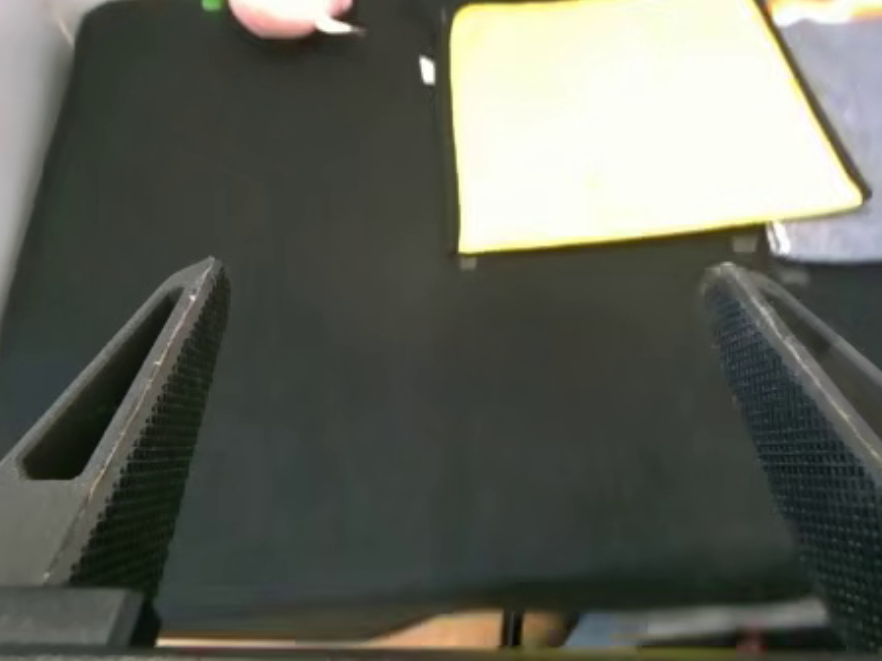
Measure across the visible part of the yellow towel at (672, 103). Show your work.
Actual size ≈ 28.0 cm
Opposite edges: (454, 133), (799, 87)
Apparent size = √((799 − 454)² + (133 − 87)²) = 348 px
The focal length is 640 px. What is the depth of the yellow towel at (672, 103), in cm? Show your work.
Depth = focal length × actual size ÷ apparent size = 640 × 28.0 ÷ 348 = 51.5 cm
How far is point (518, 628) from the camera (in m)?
0.394
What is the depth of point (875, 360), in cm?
41.2
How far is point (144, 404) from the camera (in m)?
0.087
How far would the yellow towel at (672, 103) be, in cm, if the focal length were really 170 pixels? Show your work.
Depth = focal length × actual size ÷ apparent size = 170 × 28.0 ÷ 348 = 13.7 cm
